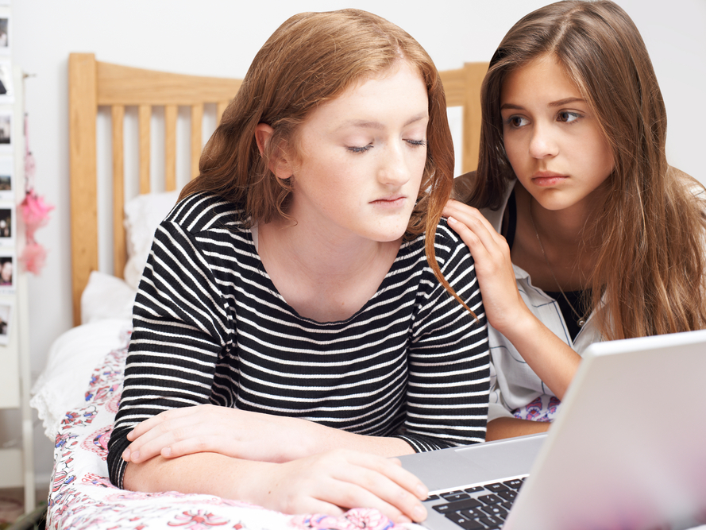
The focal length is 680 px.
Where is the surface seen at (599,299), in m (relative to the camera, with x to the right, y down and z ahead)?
(0.41, 0.06, 1.15)

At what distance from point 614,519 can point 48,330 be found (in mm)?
1992

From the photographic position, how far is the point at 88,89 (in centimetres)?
201

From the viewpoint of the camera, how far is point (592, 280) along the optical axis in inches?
45.6

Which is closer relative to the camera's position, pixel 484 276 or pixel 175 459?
pixel 175 459

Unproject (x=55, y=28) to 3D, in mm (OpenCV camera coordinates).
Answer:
(-898, -716, 2045)

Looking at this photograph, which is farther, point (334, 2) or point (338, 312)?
point (334, 2)

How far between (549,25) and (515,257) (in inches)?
16.8

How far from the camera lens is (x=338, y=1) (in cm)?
228

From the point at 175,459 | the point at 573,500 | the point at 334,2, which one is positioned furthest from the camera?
the point at 334,2

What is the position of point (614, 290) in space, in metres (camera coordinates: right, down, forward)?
(0.42, 0.04, 1.11)

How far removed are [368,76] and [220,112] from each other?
1.44m

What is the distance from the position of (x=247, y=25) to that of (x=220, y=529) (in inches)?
76.5

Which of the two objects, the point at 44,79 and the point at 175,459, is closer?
the point at 175,459

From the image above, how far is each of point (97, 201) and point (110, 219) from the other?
85mm

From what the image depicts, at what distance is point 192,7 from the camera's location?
2132 mm

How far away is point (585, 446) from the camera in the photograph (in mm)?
473

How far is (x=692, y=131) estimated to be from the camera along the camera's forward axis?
213 centimetres

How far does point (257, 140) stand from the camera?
89 cm

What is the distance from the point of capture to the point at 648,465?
1.68 feet

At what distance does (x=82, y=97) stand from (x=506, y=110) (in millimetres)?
1400

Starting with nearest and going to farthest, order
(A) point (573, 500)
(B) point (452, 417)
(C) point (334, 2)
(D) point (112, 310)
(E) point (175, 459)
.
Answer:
(A) point (573, 500), (E) point (175, 459), (B) point (452, 417), (D) point (112, 310), (C) point (334, 2)

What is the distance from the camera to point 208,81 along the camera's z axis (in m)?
2.12
